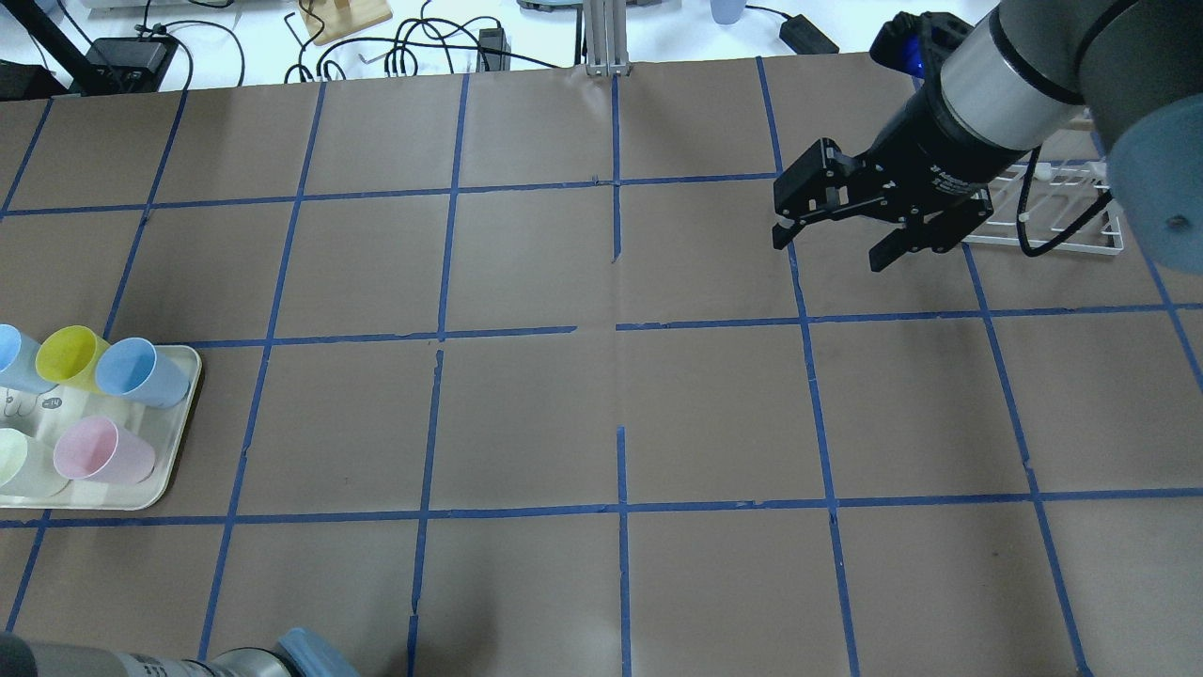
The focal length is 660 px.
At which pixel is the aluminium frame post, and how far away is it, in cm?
(606, 21), 97.4 cm
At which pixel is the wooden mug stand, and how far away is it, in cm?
(338, 17), 125.9 cm
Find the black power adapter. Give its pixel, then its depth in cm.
(114, 66), 122.6 cm
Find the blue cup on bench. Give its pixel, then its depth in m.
(726, 12), 1.190 m
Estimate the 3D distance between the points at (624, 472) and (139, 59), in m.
1.199
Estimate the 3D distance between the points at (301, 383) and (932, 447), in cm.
81.0
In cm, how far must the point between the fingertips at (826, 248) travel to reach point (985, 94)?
19.6
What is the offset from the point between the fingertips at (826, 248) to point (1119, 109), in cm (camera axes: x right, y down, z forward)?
3.1, -2.1, -27.2
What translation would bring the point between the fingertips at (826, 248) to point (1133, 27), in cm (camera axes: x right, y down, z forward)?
3.6, -5.5, -27.3
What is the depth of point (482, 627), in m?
0.741
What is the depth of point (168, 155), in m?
1.051
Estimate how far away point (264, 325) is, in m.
0.912
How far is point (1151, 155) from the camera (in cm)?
25.9
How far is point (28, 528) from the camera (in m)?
0.812
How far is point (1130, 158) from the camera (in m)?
0.269
